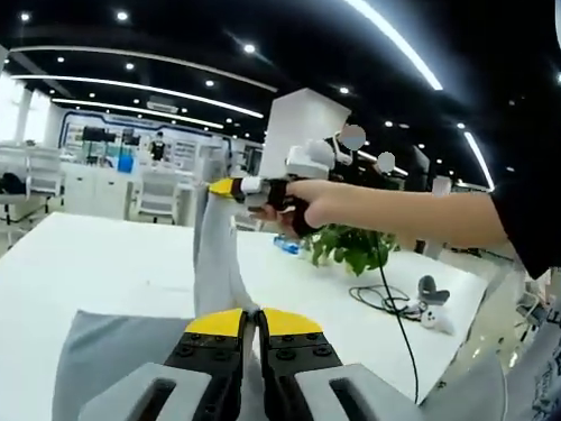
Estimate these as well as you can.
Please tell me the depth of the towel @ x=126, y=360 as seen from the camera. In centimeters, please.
roughly 28.0 centimeters
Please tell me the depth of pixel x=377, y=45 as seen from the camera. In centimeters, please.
roughly 224.3 centimeters
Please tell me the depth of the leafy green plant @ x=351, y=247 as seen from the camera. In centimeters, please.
roughly 86.0 centimeters
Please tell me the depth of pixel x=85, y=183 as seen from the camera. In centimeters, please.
roughly 202.5 centimeters
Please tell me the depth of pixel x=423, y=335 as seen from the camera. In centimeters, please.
roughly 55.4 centimeters
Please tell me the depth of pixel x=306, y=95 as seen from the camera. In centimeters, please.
roughly 372.0 centimeters
